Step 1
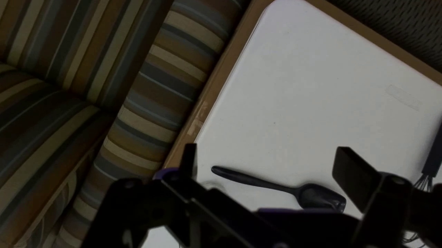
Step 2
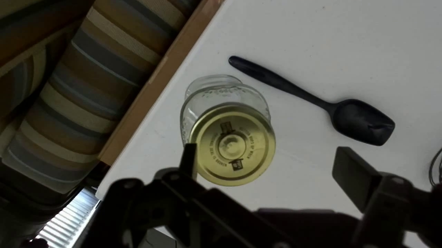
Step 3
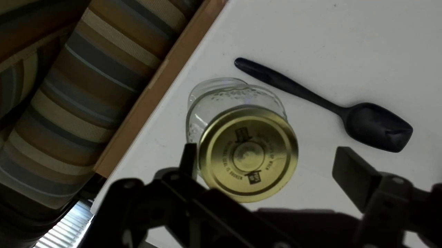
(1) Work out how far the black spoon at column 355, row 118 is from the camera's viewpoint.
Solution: 33.7 cm
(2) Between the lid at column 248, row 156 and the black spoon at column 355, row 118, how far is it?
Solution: 24.2 cm
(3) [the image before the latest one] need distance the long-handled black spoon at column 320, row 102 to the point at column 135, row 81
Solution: 28.1 cm
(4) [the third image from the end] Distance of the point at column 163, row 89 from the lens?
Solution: 48.0 cm
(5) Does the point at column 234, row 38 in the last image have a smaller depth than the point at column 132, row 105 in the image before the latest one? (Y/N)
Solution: Y
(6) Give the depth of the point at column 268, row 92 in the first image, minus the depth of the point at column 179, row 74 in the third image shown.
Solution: 12.2 cm
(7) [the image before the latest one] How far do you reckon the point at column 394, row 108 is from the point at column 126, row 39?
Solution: 41.0 cm
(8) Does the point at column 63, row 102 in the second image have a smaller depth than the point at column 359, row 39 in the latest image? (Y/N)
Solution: N
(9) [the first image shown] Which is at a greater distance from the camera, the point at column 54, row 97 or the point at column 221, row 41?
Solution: The point at column 54, row 97
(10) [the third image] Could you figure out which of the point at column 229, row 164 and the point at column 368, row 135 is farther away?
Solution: The point at column 368, row 135
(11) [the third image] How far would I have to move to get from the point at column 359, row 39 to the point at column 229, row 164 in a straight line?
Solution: 27.5 cm
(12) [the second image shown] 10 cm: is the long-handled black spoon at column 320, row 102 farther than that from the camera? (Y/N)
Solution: Y
